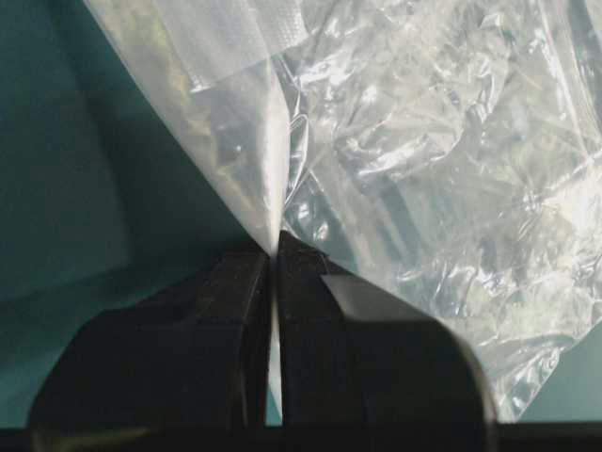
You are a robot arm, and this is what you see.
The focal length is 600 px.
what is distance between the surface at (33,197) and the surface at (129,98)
roughly 4 centimeters
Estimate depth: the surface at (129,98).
The depth is 14 centimeters.
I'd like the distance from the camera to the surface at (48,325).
Its depth is about 12 centimeters.
